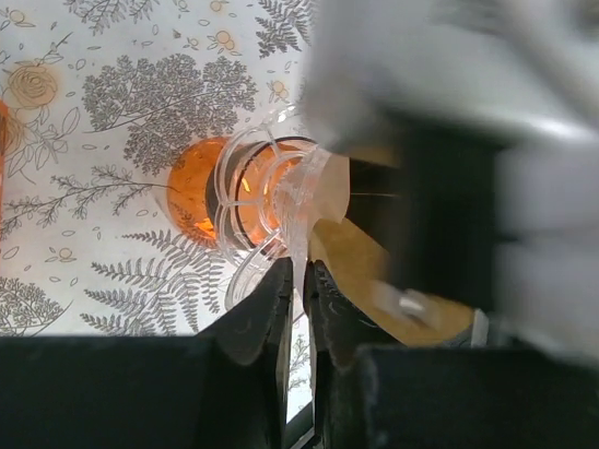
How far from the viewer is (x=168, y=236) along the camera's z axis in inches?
13.16

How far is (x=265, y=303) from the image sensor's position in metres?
0.105

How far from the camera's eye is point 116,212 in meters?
0.314

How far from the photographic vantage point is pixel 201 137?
1.110 feet

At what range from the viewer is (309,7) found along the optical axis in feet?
1.224

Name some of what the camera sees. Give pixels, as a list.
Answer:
- dripper [246, 193]

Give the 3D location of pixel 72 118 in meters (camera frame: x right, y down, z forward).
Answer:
(-0.158, -0.074, 0.294)

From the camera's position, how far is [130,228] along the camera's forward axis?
320 millimetres

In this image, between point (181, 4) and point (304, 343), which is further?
point (304, 343)

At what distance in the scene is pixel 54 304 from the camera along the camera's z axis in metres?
0.301

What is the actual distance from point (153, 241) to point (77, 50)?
0.476 ft

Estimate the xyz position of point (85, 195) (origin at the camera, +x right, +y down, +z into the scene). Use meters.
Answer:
(-0.152, -0.021, 0.303)

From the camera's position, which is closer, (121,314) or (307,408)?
(121,314)

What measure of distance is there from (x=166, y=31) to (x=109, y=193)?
13.0 centimetres

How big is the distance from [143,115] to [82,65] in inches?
2.02

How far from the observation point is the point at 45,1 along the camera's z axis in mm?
279

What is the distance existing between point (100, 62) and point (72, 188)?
0.091 metres
